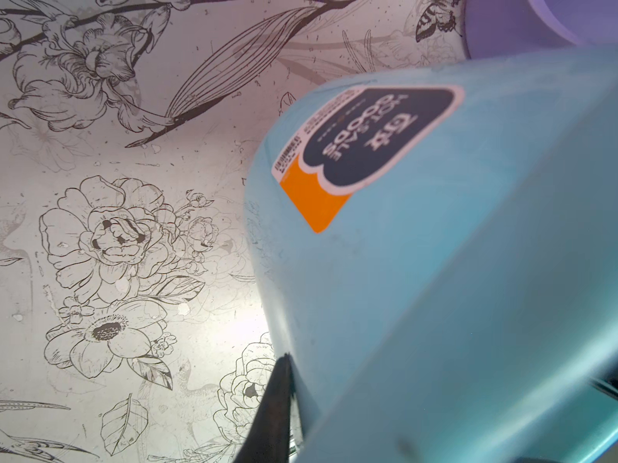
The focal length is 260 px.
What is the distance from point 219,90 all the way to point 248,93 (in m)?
0.027

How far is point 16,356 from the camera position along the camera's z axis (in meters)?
0.223

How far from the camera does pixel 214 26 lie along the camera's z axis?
0.234m

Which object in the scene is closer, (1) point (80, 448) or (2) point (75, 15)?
(2) point (75, 15)

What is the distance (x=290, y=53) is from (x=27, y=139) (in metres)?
0.236

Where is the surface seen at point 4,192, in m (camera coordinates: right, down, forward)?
(-0.247, -0.029, 0.206)

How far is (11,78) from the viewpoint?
0.199 metres

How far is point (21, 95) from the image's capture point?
202mm

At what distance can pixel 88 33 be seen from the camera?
0.685 ft

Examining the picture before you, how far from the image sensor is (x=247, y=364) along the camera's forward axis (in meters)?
0.284

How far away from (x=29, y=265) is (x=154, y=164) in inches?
5.06

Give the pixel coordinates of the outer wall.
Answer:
[449,288]

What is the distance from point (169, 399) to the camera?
0.265 metres

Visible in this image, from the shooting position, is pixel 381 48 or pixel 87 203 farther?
pixel 381 48

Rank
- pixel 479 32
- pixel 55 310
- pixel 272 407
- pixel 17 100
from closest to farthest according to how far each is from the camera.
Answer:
pixel 272 407
pixel 17 100
pixel 55 310
pixel 479 32

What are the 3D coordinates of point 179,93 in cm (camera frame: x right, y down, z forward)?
(-11.7, -11.8, 23.3)

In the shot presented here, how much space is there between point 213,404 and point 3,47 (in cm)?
34.4

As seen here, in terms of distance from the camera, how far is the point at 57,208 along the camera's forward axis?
8.57 inches
